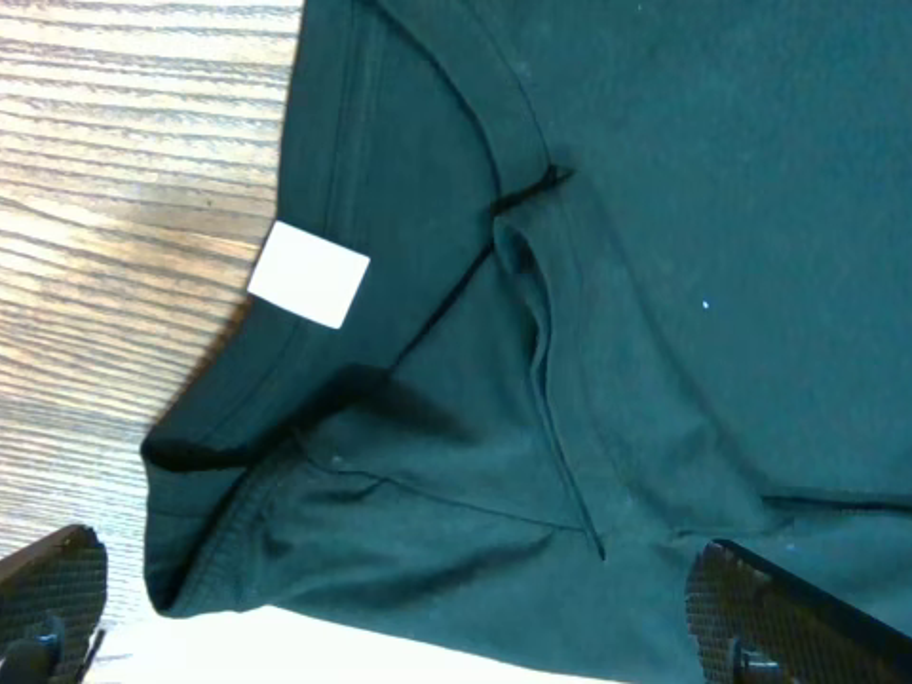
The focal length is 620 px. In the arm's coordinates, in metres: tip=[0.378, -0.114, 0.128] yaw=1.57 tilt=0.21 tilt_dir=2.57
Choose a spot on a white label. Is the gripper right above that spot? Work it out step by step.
White label: pixel (308, 274)
Going straight down, the gripper lands at: (357, 332)
Gap right in the image ~ -0.017 m
Gap up in the image ~ 0.021 m
Image right, in the arm's axes = (cos(yaw), sin(yaw)) = (cos(1.57), sin(1.57)) = (0.001, 1.000)
Image up, in the arm's axes = (-sin(yaw), cos(yaw)) = (-1.000, 0.001)
Move = gap right * image right + gap up * image up = -0.017 * (0.001, 1.000) + 0.021 * (-1.000, 0.001) = (-0.021, -0.017) m
Goal = tip + move = (0.378, -0.114) + (-0.021, -0.017) = (0.357, -0.131) m
Length of the move = sqrt((-0.021)**2 + (-0.017)**2) = 0.027 m
Lined up (within 0.02 m)? 0.027 >= 0.02, so no
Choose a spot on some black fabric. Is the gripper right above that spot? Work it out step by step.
Black fabric: pixel (662, 358)
Going straight down, the gripper lands at: (357, 332)
Gap right in the image ~ 0.117 m
Gap up in the image ~ -0.011 m
Image right, in the arm's axes = (cos(yaw), sin(yaw)) = (cos(1.57), sin(1.57)) = (0.001, 1.000)
Image up, in the arm's axes = (-sin(yaw), cos(yaw)) = (-1.000, 0.001)
Move = gap right * image right + gap up * image up = 0.117 * (0.001, 1.000) + (-0.011) * (-1.000, 0.001) = (0.011, 0.117) m
Goal = tip + move = (0.378, -0.114) + (0.011, 0.117) = (0.389, 0.003) m
Length of the move = sqrt(0.011**2 + 0.117**2) = 0.118 m
Lined up (within 0.02 m)? 0.118 >= 0.02, so no
